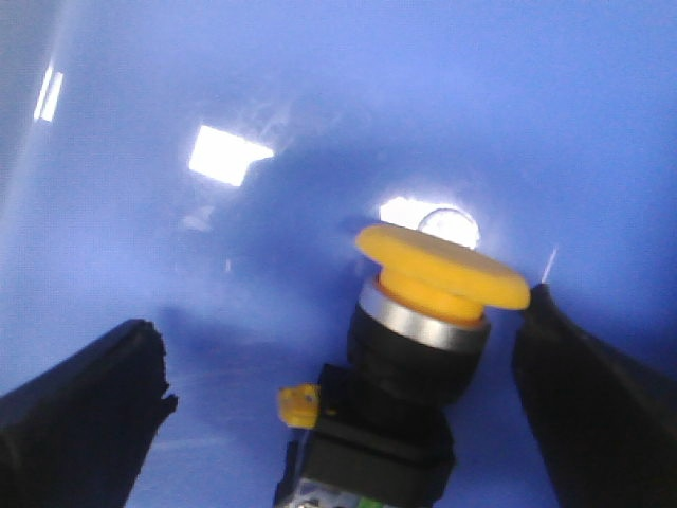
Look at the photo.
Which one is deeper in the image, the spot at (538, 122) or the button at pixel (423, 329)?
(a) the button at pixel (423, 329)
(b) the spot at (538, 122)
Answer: (b) the spot at (538, 122)
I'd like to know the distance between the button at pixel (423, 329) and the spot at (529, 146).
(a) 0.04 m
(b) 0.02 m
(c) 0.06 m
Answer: (c) 0.06 m
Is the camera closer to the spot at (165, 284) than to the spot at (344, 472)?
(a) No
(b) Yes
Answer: (a) No
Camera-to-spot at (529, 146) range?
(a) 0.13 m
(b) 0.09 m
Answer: (a) 0.13 m
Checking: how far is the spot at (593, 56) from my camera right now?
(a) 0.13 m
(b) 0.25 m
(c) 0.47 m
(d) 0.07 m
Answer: (a) 0.13 m
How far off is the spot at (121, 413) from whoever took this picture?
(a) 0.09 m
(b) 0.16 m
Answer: (a) 0.09 m
